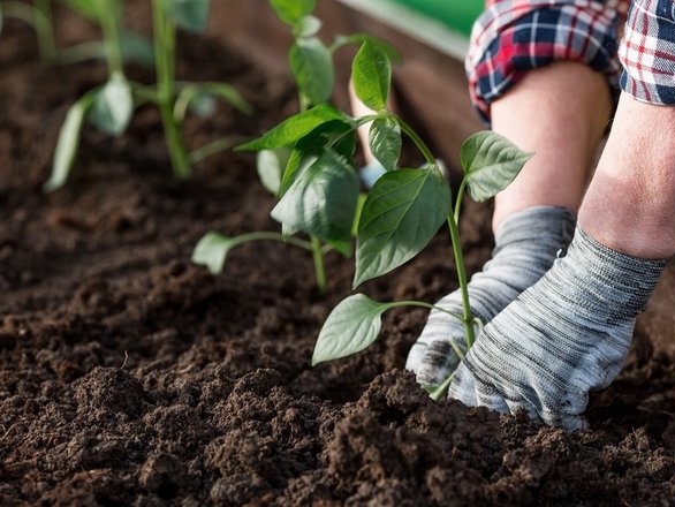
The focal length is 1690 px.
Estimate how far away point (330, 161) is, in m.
1.24
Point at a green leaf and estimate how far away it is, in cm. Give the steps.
Pixel: (399, 220)
Endpoints: (353, 286), (433, 172)
Size in pixels = sqrt((433 - 353)^2 + (286 - 172)^2) = 139 px
Real size ≈ 10.0 cm
Depth = focal length * real size / size in pixels = 1690 * 10.0 / 139 = 121.6 cm
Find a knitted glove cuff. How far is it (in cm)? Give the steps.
Pixel: (608, 274)
Endpoints: (559, 258), (652, 289)
Size in pixels = sqrt((652 - 559)^2 + (289 - 258)^2) = 98 px
Real size ≈ 7.3 cm
Depth = focal length * real size / size in pixels = 1690 * 7.3 / 98 = 125.9 cm
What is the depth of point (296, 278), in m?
1.62
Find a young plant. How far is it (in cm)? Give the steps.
Pixel: (391, 201)
Endpoints: (377, 45), (432, 394)
Size in pixels = sqrt((432 - 377)^2 + (394 - 45)^2) = 353 px
Real size ≈ 25.5 cm
Depth = focal length * real size / size in pixels = 1690 * 25.5 / 353 = 122.1 cm
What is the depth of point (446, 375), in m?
1.32
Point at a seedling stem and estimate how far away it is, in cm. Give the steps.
Pixel: (452, 234)
Endpoints: (401, 119), (472, 345)
Size in pixels = sqrt((472 - 401)^2 + (345 - 119)^2) = 237 px
Real size ≈ 17.4 cm
Depth = focal length * real size / size in pixels = 1690 * 17.4 / 237 = 124.1 cm
